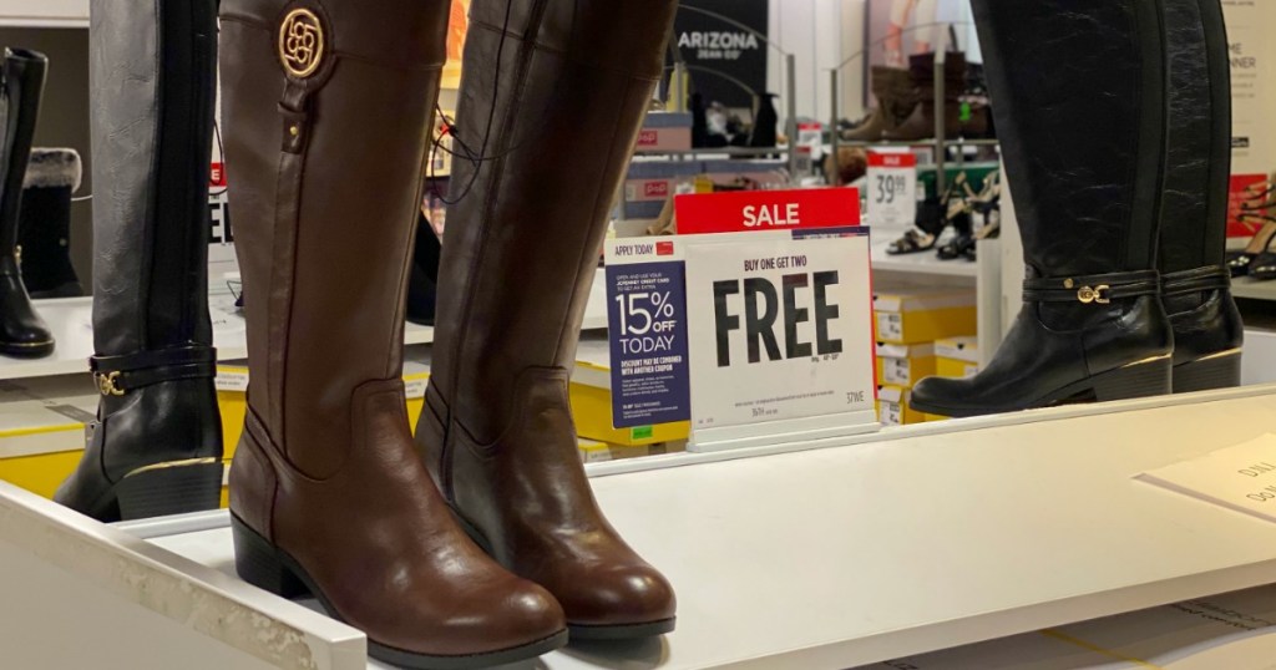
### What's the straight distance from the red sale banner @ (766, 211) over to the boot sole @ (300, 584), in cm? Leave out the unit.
70.3

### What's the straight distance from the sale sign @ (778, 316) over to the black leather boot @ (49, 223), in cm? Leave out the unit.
163.6

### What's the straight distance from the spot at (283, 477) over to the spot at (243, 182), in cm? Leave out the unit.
22.1

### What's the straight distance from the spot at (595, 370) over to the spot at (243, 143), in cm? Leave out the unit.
124.0

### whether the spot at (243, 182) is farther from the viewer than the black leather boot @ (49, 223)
No

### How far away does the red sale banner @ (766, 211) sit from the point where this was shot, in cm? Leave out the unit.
214.8

